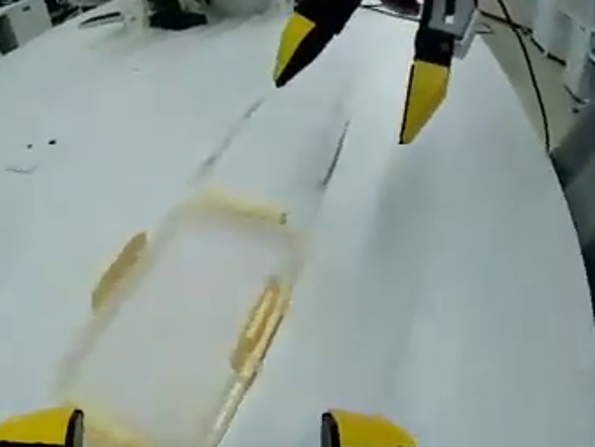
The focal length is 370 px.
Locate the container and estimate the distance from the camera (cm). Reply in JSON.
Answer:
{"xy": [192, 317], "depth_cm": 22.1}

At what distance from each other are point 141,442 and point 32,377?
3.45 inches

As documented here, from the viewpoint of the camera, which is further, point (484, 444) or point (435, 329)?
point (435, 329)

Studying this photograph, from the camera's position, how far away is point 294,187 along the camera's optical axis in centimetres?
31.2

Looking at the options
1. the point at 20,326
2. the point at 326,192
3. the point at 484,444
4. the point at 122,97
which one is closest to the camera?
the point at 484,444

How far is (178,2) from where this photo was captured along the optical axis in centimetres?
72.1

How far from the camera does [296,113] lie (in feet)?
1.310

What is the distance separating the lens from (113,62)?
0.539 m

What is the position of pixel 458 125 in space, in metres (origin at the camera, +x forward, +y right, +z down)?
(0.409, 0.199, -0.115)

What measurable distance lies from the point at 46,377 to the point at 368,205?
268 millimetres

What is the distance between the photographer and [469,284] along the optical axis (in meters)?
0.252

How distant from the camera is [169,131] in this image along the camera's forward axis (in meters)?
0.370

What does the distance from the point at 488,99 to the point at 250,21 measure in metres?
0.472

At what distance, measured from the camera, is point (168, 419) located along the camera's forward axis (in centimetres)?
17.4

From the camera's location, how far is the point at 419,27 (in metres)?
0.185

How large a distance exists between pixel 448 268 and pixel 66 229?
30.5 cm

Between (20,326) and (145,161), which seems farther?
(145,161)

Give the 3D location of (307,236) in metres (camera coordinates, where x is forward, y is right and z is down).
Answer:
(0.274, 0.007, 0.010)
